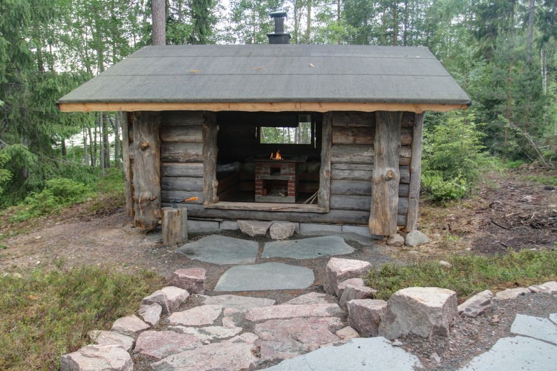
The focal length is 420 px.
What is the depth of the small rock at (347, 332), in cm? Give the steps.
Edges: (339, 338), (355, 330)
Physical size: about 15.4 cm
Size in the image = sqrt((355 - 339)^2 + (338 - 330)^2) = 18 px
Depth = focal length * physical size / size in the image = 420 * 15.4 / 18 = 359.3 cm
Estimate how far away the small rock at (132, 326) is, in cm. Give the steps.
Edges: (115, 320), (147, 329)
Physical size: about 29.3 cm
Size in the image = sqrt((147 - 115)^2 + (329 - 320)^2) = 33 px
Depth = focal length * physical size / size in the image = 420 * 29.3 / 33 = 372.9 cm
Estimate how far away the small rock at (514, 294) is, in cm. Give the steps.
Edges: (494, 296), (531, 291)
Physical size: about 32.3 cm
Size in the image = sqrt((531 - 494)^2 + (296 - 291)^2) = 37 px
Depth = focal length * physical size / size in the image = 420 * 32.3 / 37 = 366.6 cm
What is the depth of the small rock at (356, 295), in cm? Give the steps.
Edges: (338, 304), (375, 290)
Physical size: about 38.6 cm
Size in the image = sqrt((375 - 338)^2 + (304 - 290)^2) = 40 px
Depth = focal length * physical size / size in the image = 420 * 38.6 / 40 = 405.3 cm
